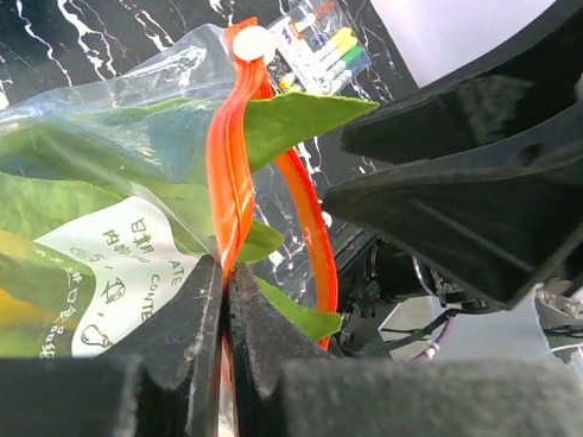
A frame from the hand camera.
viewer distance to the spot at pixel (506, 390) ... 3.5 centimetres
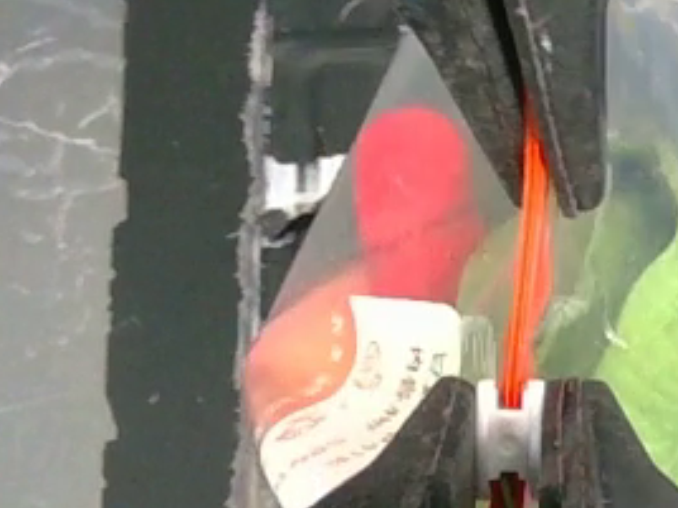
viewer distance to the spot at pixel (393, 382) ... 18.7 centimetres
